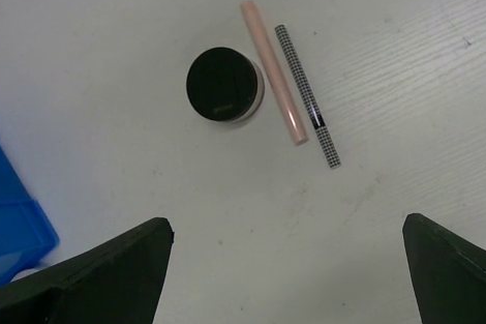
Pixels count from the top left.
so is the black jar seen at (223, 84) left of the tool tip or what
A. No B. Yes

B.

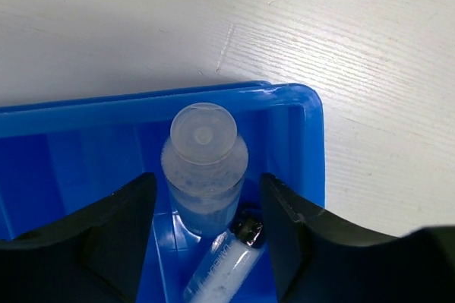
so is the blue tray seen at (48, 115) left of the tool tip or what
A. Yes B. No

A.

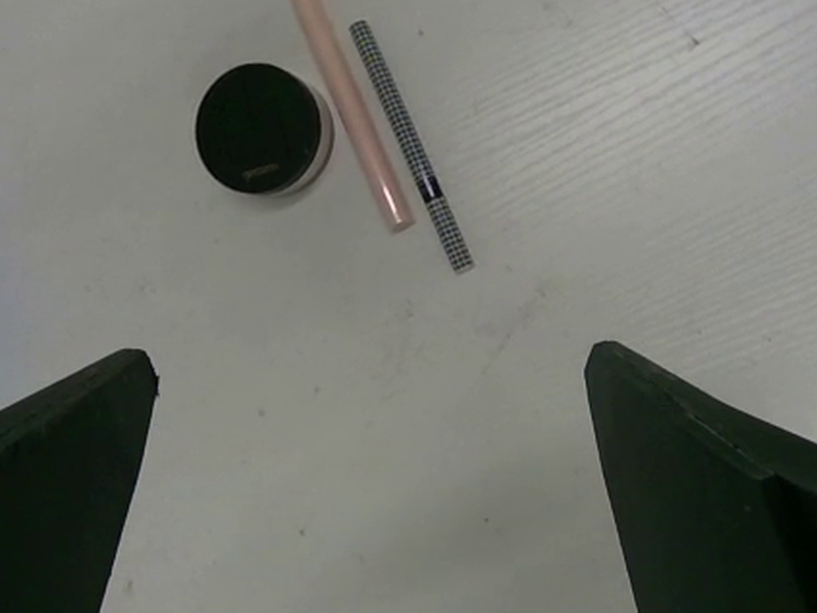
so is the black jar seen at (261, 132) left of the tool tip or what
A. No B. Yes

B.

